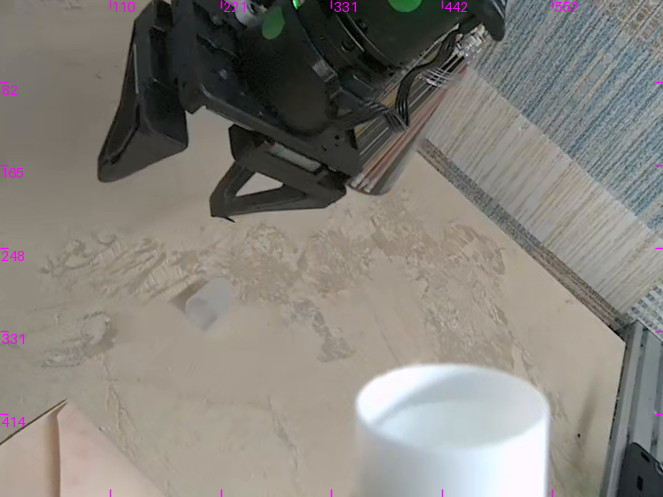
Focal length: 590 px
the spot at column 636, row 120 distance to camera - 0.61 meters
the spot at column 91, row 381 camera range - 0.37 meters
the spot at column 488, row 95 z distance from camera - 0.70 meters
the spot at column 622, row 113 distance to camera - 0.62 meters
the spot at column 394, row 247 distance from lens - 0.57 meters
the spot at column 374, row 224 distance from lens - 0.58 meters
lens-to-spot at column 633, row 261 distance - 0.67 meters
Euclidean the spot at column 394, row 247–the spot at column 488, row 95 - 0.26 meters
